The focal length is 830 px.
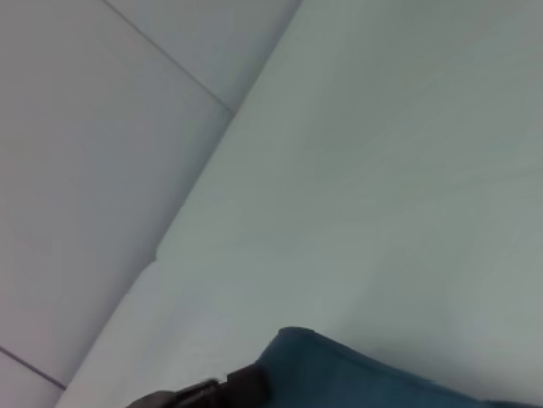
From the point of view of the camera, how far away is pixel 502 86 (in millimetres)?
564

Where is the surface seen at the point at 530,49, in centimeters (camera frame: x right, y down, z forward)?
(18.0, -10.7, 56.6)

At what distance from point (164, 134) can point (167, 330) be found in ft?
0.938

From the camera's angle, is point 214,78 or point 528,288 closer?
point 528,288

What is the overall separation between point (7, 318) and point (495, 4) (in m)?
0.558

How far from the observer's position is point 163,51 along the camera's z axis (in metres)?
0.972

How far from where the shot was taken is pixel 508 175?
49.4 cm

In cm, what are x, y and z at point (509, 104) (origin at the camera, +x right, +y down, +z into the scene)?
(15.8, -6.6, 54.3)

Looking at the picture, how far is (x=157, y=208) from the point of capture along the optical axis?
95.2 cm

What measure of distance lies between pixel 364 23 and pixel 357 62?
7.3 cm

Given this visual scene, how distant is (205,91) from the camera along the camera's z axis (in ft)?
3.283

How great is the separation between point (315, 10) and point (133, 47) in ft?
0.753

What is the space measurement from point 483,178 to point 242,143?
0.440 metres

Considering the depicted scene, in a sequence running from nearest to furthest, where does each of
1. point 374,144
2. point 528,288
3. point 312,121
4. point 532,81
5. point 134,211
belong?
1. point 528,288
2. point 532,81
3. point 374,144
4. point 312,121
5. point 134,211

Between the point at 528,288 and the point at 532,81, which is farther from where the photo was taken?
the point at 532,81

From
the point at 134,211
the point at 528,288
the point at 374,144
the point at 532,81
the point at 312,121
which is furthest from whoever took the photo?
the point at 134,211

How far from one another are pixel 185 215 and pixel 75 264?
0.125 metres

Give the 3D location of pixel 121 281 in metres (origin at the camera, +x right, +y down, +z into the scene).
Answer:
(-0.164, 0.084, 0.921)

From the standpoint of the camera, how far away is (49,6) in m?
0.898

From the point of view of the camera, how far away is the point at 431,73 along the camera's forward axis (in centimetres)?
66.2

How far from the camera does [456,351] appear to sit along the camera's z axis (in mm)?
434

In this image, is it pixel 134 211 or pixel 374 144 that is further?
pixel 134 211

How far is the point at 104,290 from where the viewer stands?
0.911 meters
